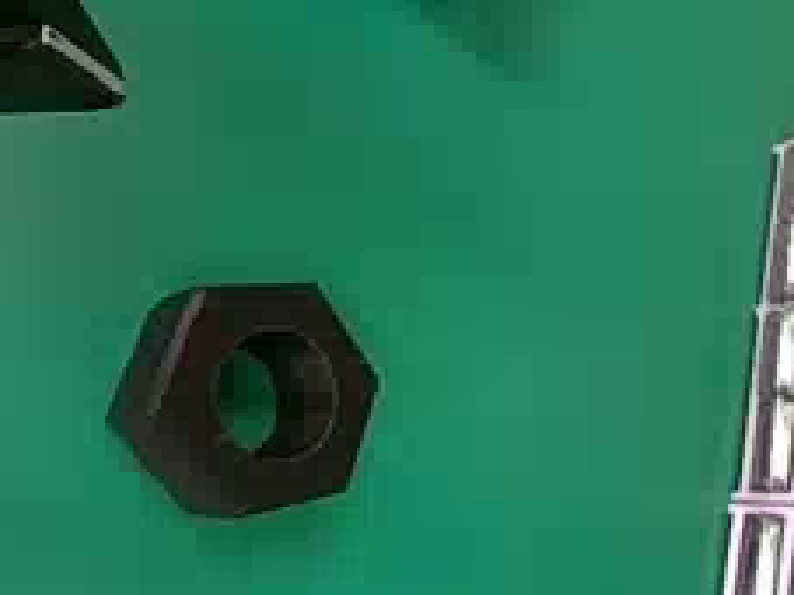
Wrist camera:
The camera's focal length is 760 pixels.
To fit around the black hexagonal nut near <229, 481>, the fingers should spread 9.8cm.
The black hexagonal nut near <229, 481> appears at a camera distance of 27.3cm.
